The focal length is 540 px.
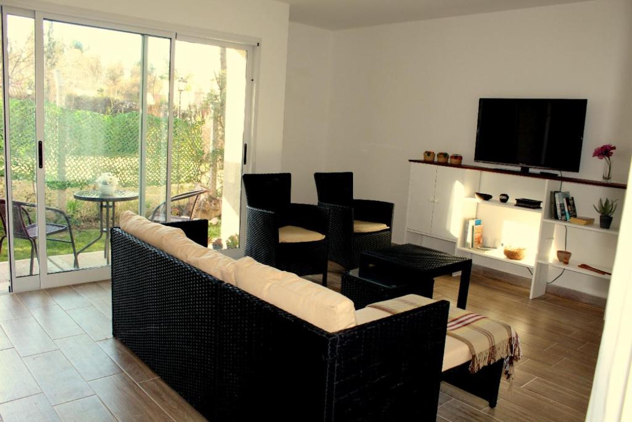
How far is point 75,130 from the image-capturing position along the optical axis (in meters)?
4.30

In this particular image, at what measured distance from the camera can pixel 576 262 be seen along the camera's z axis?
4789mm

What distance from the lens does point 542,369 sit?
3367 mm

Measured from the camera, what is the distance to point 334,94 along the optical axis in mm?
7035

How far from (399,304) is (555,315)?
84.4 inches

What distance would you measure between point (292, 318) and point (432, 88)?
4.49 metres

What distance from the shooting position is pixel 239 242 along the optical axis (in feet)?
18.7

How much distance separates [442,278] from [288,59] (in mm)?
3225

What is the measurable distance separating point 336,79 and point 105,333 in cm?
462

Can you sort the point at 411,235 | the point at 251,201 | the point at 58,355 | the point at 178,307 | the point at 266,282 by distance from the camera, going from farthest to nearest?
the point at 411,235 → the point at 251,201 → the point at 58,355 → the point at 178,307 → the point at 266,282

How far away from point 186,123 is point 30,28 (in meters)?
1.49

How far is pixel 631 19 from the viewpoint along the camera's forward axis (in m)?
4.40

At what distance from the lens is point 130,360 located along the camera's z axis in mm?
3121

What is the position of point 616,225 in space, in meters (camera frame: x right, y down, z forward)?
(2.52, 0.12, 4.49)

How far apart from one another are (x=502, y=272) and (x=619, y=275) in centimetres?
417

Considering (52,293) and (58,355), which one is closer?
(58,355)

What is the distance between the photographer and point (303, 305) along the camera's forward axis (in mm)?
2059

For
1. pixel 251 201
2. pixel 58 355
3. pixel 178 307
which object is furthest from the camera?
pixel 251 201

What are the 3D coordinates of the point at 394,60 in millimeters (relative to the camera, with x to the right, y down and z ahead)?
(916, -1767, 6293)

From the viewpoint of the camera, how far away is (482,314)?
14.1 ft

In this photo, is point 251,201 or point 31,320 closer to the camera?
point 31,320

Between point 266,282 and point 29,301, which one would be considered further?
point 29,301

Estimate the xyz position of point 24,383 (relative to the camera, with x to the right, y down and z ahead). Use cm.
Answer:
(-153, 90, 281)
